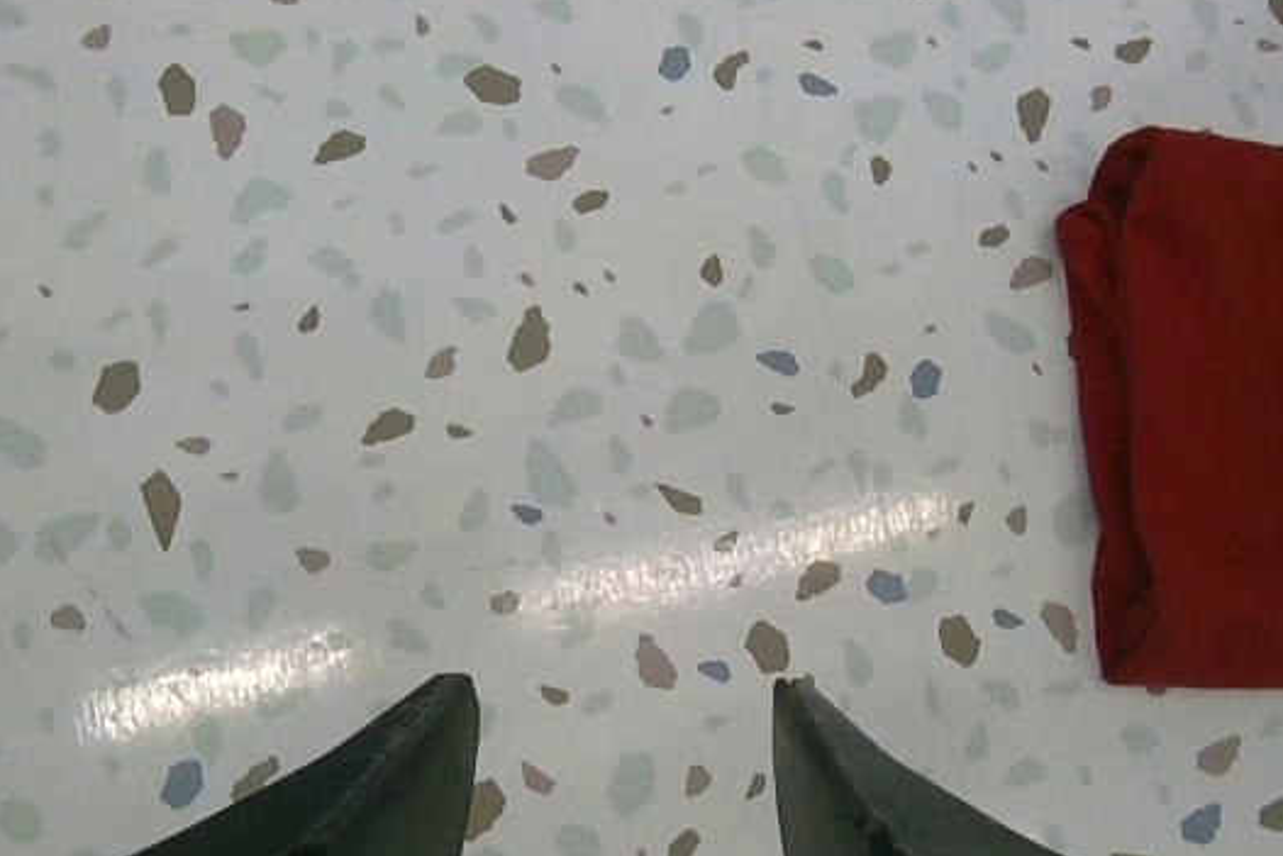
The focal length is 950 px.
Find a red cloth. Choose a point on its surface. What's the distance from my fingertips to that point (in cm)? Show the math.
Where the fingertips would meet: at (621, 697), depth: about 14.8 cm
Red cloth: at (1252, 281), depth: about 33.5 cm
Ahead = object depth - fingertip depth = 33.5 - 14.8 = 18.7 cm
Right of the fingertips: about 21.4 cm
Down from the fingertips: about -11.6 cm
Distance = sqrt(ahead^2 + right^2 + down^2) = sqrt(18.7^2 + 21.4^2 + (-11.6)^2) = 30.7 cm
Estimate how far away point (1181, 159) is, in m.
0.33
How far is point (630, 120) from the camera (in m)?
0.36
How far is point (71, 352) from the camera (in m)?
0.32
